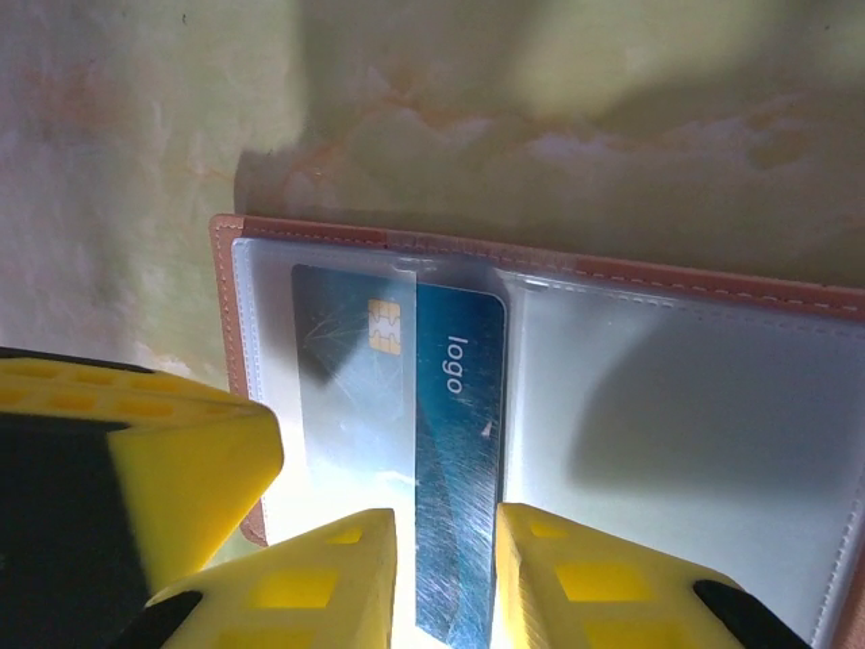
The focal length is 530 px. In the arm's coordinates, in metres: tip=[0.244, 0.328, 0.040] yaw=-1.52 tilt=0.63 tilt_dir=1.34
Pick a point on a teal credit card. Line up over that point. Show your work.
Teal credit card: pixel (460, 448)
Spot straight below the gripper: (501, 478)
Gap right in the image ≈ -0.009 m
Gap up in the image ≈ 0.005 m
Image right, in the arm's axes = (cos(yaw), sin(yaw)) = (cos(-1.52), sin(-1.52)) = (0.051, -0.999)
Image up, in the arm's axes = (-sin(yaw), cos(yaw)) = (0.999, 0.051)
Move = gap right * image right + gap up * image up = -0.009 * (0.051, -0.999) + 0.005 * (0.999, 0.051) = (0.005, 0.009) m
Target = tip + move = (0.244, 0.328) + (0.005, 0.009) = (0.249, 0.337) m
Length of the move = sqrt(0.005^2 + 0.009^2) = 0.010 m
Lined up to begin with (within 0.02 m)? 0.010 < 0.02, so yes
